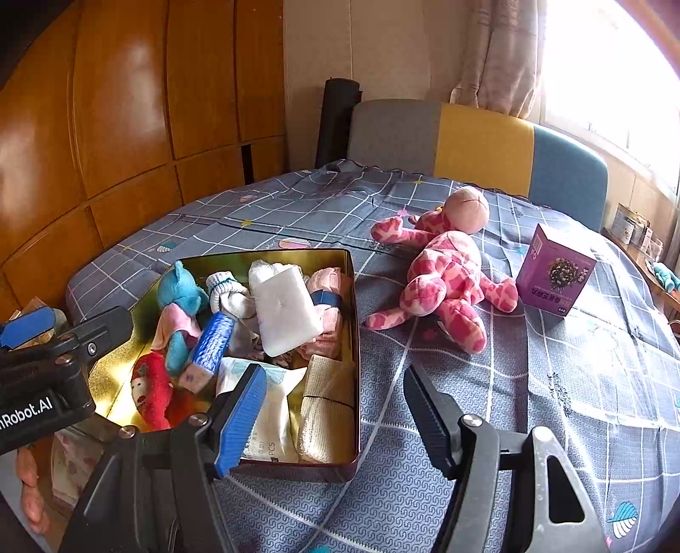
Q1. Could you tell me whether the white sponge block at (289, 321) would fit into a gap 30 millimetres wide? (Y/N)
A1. N

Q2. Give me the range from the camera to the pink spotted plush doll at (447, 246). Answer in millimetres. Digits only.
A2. 288

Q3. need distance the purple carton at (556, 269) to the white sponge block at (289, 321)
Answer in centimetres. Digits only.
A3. 37.3

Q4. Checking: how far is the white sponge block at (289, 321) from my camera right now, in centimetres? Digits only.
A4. 24.1

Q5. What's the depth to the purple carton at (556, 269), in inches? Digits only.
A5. 10.9

